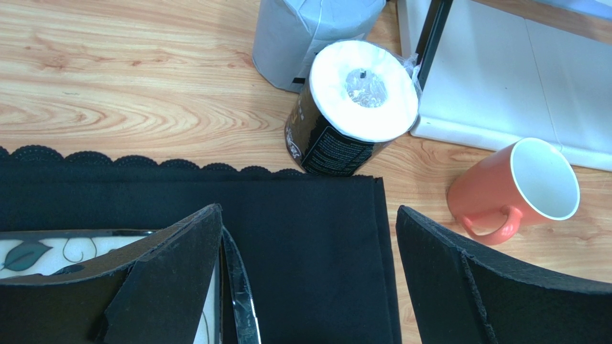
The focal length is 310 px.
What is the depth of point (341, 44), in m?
0.267
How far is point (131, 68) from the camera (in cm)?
31.5
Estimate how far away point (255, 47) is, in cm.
34.1
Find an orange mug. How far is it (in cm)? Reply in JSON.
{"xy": [517, 190], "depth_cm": 27.4}
